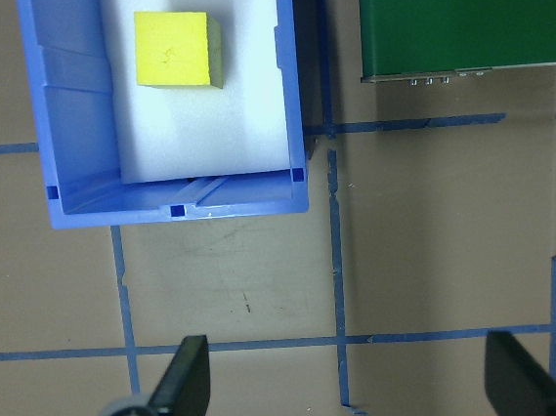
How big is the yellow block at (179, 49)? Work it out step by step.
True span ~ 7.3 cm
Edge pixels: (136, 49), (221, 50)
Apparent span = sqrt((221 - 136)**2 + (50 - 49)**2) = 85 px
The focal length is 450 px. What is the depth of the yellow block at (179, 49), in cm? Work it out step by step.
Depth = focal length * true span / apparent span = 450 * 7.3 / 85 = 38.6 cm
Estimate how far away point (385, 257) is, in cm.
49.5
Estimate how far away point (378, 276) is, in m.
0.498
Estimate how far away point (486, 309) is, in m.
0.501
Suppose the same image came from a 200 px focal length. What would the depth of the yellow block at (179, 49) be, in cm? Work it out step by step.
Depth = focal length * true span / apparent span = 200 * 7.3 / 85 = 17.2 cm
